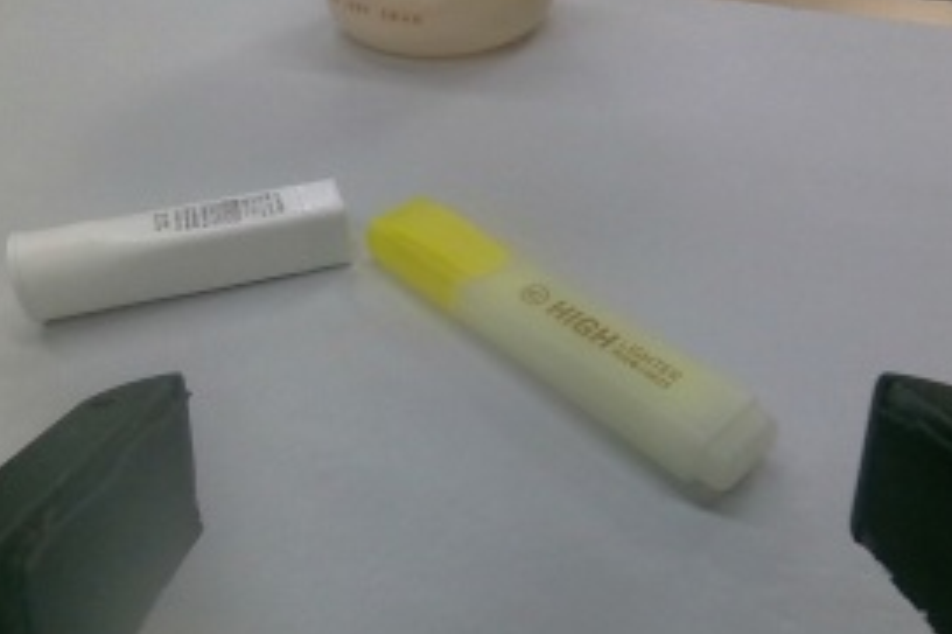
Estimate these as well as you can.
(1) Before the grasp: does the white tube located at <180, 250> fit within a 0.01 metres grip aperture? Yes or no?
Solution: no
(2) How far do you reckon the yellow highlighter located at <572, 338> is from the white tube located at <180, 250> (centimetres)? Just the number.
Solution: 10.5
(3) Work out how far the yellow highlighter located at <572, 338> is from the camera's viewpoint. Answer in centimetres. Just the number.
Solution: 17.7
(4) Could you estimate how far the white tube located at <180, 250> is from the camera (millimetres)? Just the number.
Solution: 201
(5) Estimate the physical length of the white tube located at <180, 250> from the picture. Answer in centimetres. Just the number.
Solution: 8.6
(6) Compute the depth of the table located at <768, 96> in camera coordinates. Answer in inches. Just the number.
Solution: 11.4
